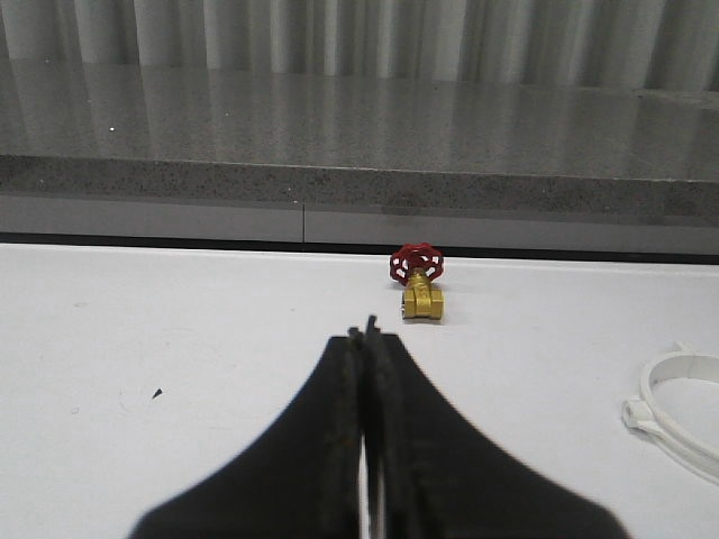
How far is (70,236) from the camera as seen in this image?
1.940 ft

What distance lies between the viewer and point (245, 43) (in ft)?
3.658

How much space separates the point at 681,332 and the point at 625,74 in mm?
827

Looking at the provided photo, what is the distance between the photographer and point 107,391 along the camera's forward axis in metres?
0.387

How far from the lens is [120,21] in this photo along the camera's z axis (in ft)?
3.627

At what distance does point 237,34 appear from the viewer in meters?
1.101

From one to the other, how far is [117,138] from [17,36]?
0.690 m

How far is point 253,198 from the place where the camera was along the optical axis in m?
0.568

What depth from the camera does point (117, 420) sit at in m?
0.361

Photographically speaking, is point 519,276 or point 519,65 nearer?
point 519,276

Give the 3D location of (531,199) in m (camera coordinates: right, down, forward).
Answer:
(0.177, -0.047, 0.570)

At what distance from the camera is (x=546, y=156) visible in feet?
2.046

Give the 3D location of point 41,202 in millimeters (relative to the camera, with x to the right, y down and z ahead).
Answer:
(-329, -43, 572)

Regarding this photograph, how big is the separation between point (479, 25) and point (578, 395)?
2.958 ft

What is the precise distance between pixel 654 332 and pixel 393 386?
465 millimetres

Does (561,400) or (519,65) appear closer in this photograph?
(561,400)

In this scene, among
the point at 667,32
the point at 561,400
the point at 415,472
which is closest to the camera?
the point at 415,472

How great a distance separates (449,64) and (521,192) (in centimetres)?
63.3

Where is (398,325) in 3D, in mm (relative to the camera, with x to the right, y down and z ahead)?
(33, 70, 479)

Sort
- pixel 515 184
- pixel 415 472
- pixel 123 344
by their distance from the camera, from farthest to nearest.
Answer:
pixel 515 184 → pixel 123 344 → pixel 415 472

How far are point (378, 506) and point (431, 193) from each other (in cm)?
49.3

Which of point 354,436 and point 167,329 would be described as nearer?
point 354,436

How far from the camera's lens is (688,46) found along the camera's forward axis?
1.128 metres
